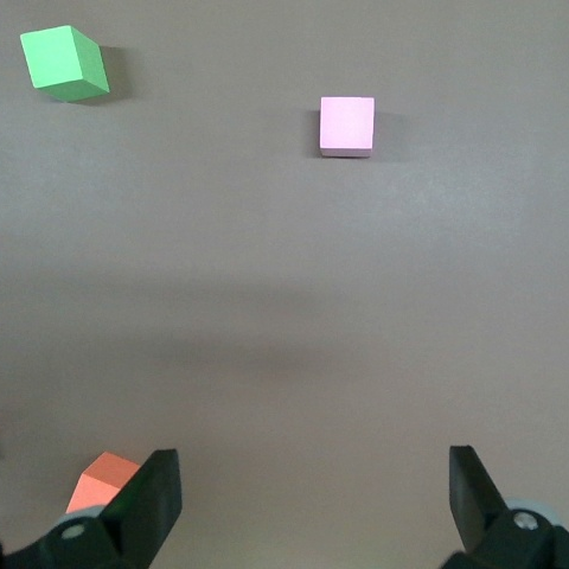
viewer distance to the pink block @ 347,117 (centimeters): 53.4
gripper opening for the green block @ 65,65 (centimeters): 7.9
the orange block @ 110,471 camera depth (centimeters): 62.7
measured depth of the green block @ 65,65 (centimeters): 52.4
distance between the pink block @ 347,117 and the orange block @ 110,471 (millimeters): 565
